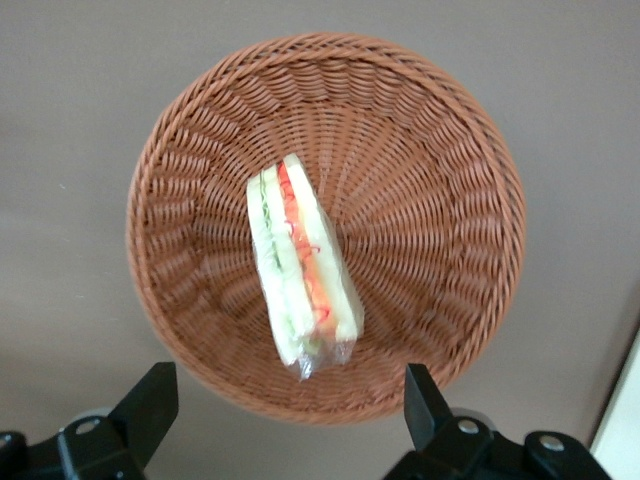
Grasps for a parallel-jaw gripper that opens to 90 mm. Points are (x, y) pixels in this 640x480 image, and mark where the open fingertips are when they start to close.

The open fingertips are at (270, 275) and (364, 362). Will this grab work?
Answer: No

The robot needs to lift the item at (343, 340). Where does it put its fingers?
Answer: [[242, 275], [350, 238]]

